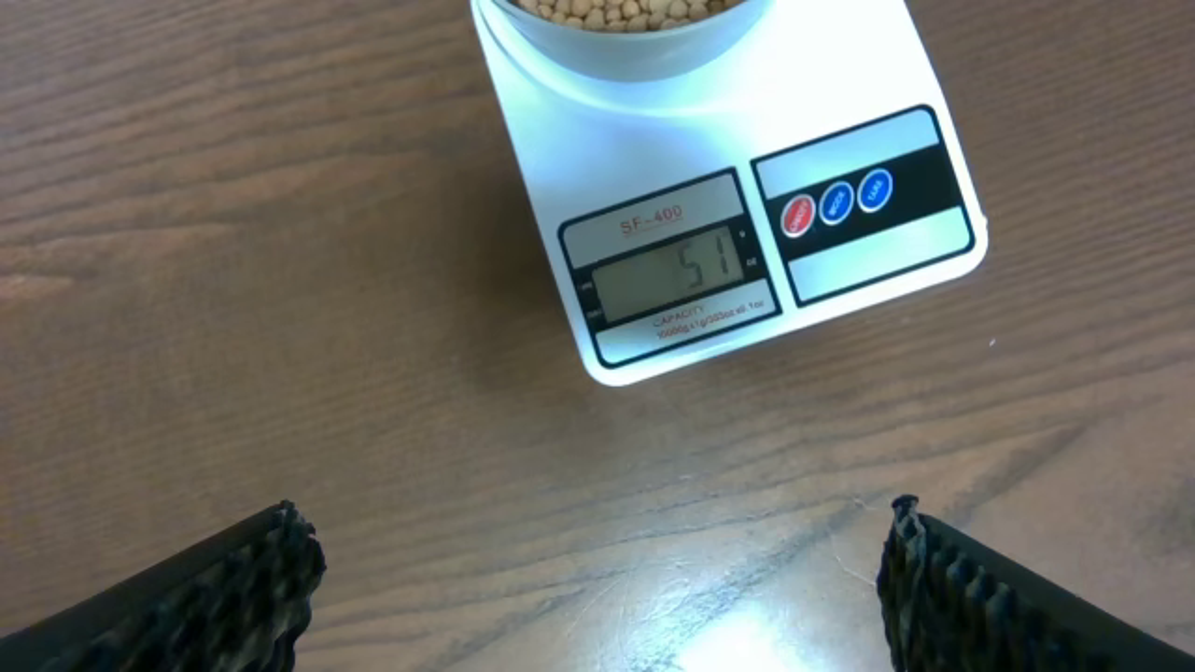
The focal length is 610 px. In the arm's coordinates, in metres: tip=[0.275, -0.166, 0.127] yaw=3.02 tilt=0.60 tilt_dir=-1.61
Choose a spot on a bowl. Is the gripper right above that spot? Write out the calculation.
Bowl: at (626, 43)
Where the gripper would land: (618, 477)
Error right in the image ~ 0.004 m
Error up in the image ~ 0.127 m
Image right, in the arm's axes = (cos(yaw), sin(yaw)) = (cos(3.02), sin(3.02)) = (-0.993, 0.121)
Image up, in the arm's axes = (-sin(yaw), cos(yaw)) = (-0.121, -0.993)
Move = error right * image right + error up * image up = 0.004 * (-0.993, 0.121) + 0.127 * (-0.121, -0.993) = (-0.019, -0.126) m
New position = tip + move = (0.275, -0.166) + (-0.019, -0.126) = (0.256, -0.292) m
Distance to move = sqrt((-0.019)**2 + (-0.126)**2) = 0.127 m
Lined up (within 0.02 m)? 0.127 >= 0.02, so no
